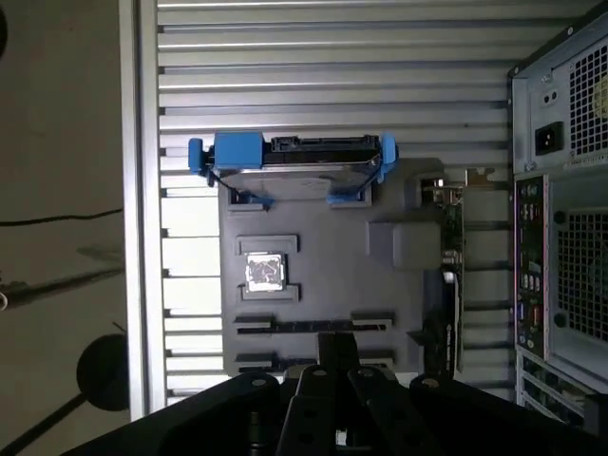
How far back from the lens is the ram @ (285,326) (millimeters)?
approximately 354 millimeters

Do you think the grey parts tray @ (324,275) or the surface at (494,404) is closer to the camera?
the surface at (494,404)

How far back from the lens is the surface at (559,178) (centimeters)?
approximately 29.4 centimeters

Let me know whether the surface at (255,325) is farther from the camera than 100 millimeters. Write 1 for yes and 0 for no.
1

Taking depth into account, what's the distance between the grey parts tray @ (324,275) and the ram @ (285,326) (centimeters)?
approximately 6.0 centimeters

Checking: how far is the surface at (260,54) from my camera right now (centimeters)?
approximately 36.4 centimeters

